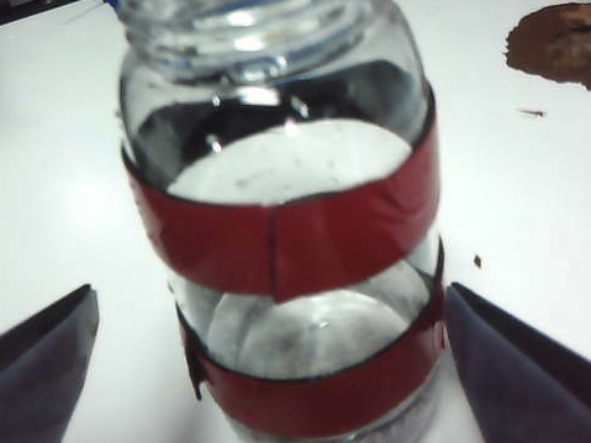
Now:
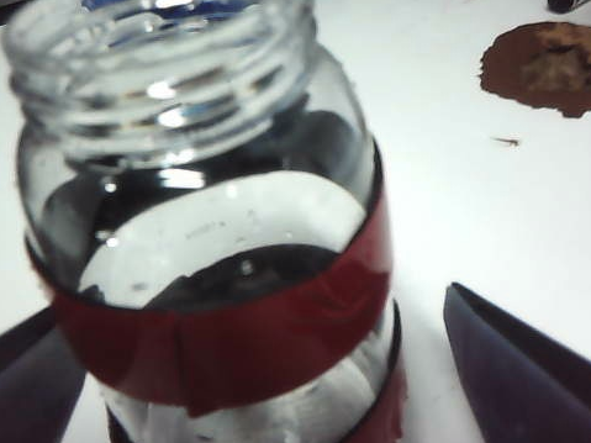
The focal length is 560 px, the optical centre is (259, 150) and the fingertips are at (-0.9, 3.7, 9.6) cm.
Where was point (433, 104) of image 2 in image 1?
[460, 80]
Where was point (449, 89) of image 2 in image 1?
[475, 66]
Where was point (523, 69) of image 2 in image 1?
[548, 47]
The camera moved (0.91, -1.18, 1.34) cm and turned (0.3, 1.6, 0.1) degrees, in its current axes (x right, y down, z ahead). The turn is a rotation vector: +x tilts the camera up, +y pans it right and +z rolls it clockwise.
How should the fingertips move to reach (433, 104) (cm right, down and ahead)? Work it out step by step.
In image 1: (460, 80)
Lens distortion: small
Without the rotation = (460, 80) rotated by (-0.3, -1.6, -0.1) degrees = (442, 83)
Shift in y = 83 - 104 = -21 px
Pixels from centre = 83 - 150 = -67 px
Depth = (focal length · move down - pixels from centre · move ahead) / shift = (560 · (-1.18) - (-67) · 1.34) / (-21) = (-660.8 - (-89.78)) / (-21) = -571.02 / (-21) = 27.2 cm
Right of the camera = (x - centre x) · depth / focal length = (433 - 259) · 27.2 / 560 = 8.5 cm
Down from the camera = (y - centre y) · depth / focal length = (104 - 150) · 27.2 / 560 = -2.2 cm
From the fingertips = (right, down, depth) - fingertips = (8.5, -2.2, 27.2) - (-0.9, 3.7, 9.6) = (9.4, -5.9, 17.6) cm
Between the fingers? no
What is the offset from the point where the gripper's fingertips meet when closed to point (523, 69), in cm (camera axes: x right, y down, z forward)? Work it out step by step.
In image 1: (548, 47)
Lens distortion: small
Without the rotation = (548, 47) rotated by (-0.3, -1.6, -0.1) degrees = (528, 51)
Shift in y = 51 - 69 = -18 px
Pixels from centre = 51 - 150 = -99 px
Depth = (focal length · move down - pixels from centre · move ahead) / shift = (560 · (-1.18) - (-99) · 1.34) / (-18) = (-660.8 - (-132.66)) / (-18) = -528.14 / (-18) = 29.3 cm
Right of the camera = (x - centre x) · depth / focal length = (523 - 259) · 29.3 / 560 = 13.8 cm
Down from the camera = (y - centre y) · depth / focal length = (69 - 150) · 29.3 / 560 = -4.2 cm
From the fingertips = (right, down, depth) - fingertips = (13.8, -4.2, 29.3) - (-0.9, 3.7, 9.6) = (14.7, -7.9, 19.7) cm
Between the fingers? no
